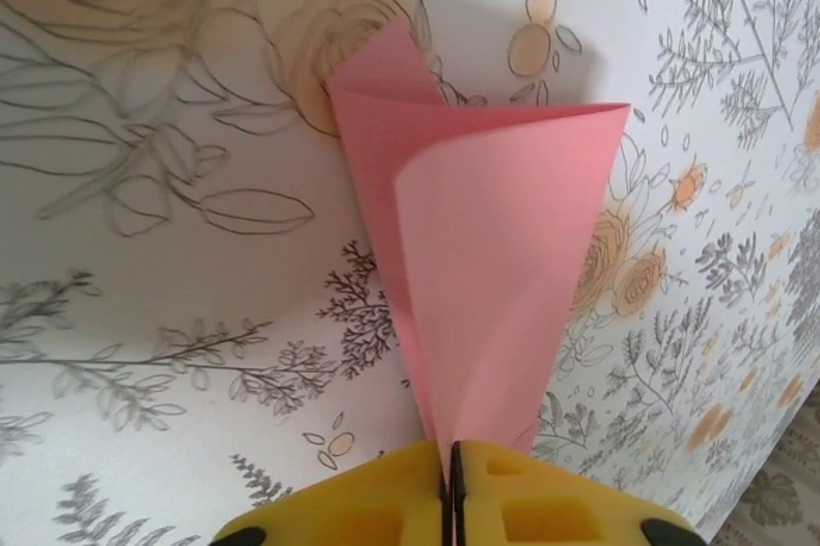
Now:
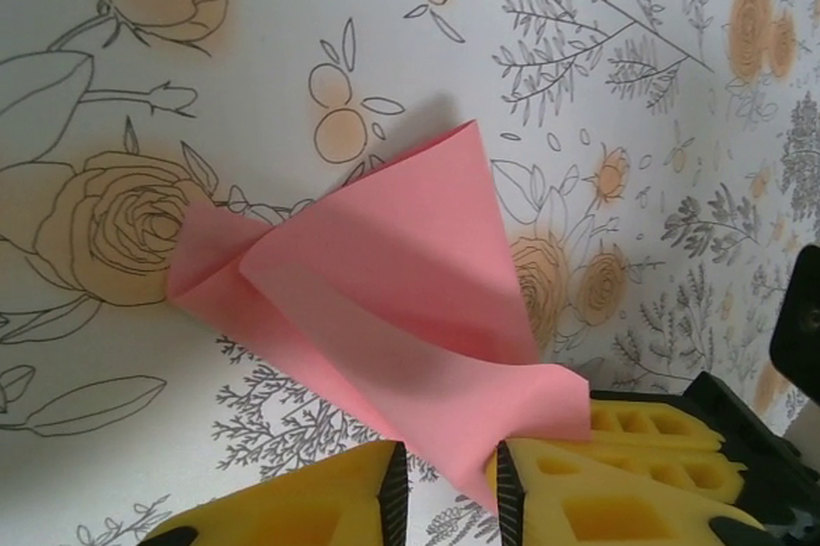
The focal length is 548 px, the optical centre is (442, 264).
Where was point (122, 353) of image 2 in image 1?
[295, 172]
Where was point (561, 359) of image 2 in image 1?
[586, 334]
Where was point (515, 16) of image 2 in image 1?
[689, 5]
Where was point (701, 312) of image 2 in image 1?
[692, 340]
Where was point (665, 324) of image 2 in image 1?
[665, 338]
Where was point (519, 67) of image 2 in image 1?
[671, 54]
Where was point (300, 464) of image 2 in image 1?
[374, 339]
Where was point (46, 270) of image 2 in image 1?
[274, 65]
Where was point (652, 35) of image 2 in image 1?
[768, 74]
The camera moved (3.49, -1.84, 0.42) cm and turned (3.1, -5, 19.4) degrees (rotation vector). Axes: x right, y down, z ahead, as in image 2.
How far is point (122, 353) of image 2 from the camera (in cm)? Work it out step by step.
In image 1: (295, 172)
Lens distortion: small
With the camera's turn undone = (295, 172) rotated by (-3.1, 5, -19.4) degrees = (328, 248)
Shift in x = 328 - 122 = 206 px
Pixels from centre = 328 - 442 = -114 px
Depth = (focal length × move right - pixels from centre × move ahead) / shift = (548 × 3.49 - (-114) × 0.42) / 206 = (1912.52 - (-47.88)) / 206 = 1960.4 / 206 = 9.5 cm
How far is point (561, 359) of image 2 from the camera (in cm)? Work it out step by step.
In image 1: (586, 334)
Lens distortion: small
With the camera's turn undone = (586, 334) rotated by (-3.1, 5, -19.4) degrees = (660, 304)
Shift in x = 660 - 561 = 99 px
Pixels from centre = 660 - 442 = 218 px
Depth = (focal length × move right - pixels from centre × move ahead) / shift = (548 × 3.49 - 218 × 0.42) / 99 = (1912.52 - 91.56) / 99 = 1820.96 / 99 = 18.4 cm
